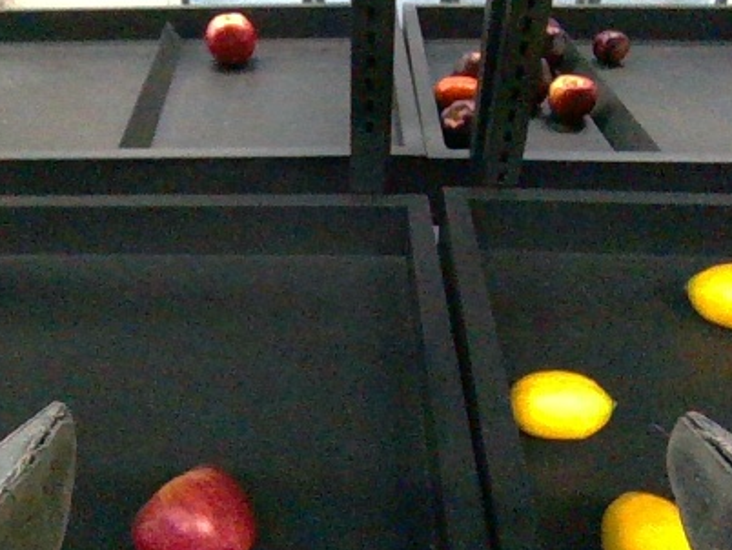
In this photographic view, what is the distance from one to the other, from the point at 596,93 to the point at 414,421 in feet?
2.62

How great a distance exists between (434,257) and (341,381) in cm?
17.1

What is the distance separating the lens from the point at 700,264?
2.859ft

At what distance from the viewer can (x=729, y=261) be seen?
2.900 feet

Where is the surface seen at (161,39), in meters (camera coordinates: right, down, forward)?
(-0.421, -0.484, 1.457)

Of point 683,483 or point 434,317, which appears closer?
point 683,483

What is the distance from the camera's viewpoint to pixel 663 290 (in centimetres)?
82.5

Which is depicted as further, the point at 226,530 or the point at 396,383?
the point at 396,383

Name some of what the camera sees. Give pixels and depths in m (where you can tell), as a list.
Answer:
- dark tray (640, 237)
- small bright yellow lemon (561, 405): 0.618 m

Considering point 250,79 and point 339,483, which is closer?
point 339,483

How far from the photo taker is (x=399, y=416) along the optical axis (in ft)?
2.15

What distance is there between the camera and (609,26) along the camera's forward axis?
1.62 meters

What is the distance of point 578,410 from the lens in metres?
0.62

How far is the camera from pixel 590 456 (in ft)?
2.04

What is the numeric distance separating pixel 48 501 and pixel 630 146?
1148 mm

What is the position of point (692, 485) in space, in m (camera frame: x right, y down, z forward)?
(0.043, 0.028, 0.099)

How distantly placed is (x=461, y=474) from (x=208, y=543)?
7.39 inches

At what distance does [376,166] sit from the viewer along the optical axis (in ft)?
2.86
